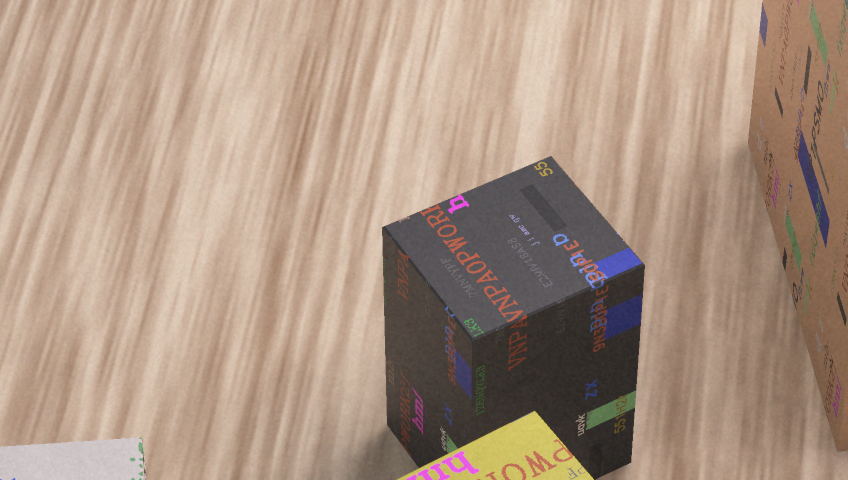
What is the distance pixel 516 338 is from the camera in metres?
1.094

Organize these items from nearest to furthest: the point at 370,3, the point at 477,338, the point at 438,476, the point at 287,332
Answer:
the point at 438,476 < the point at 477,338 < the point at 287,332 < the point at 370,3

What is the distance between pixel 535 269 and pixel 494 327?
0.033 meters

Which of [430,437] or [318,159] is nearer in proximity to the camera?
[430,437]

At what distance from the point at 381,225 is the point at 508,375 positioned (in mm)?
192

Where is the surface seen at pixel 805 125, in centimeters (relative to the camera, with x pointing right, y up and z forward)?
(15.4, 4.6, 119.3)

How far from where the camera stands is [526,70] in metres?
1.349

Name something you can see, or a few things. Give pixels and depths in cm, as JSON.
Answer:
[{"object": "box", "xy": [512, 320], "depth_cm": 108.7}]

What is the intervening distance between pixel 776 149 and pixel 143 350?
0.280m

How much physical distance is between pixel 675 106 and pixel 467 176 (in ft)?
0.339

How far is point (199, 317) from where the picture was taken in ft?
4.093

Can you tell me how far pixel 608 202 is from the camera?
1292mm

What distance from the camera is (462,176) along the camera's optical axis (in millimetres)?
1303

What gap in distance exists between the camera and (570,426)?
3.777 feet

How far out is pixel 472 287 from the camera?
1.098 meters

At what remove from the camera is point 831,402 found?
3.924 ft

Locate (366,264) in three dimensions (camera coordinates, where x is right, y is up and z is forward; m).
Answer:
(-0.025, -0.010, 1.268)

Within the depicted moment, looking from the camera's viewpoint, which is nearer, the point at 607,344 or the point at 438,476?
the point at 438,476
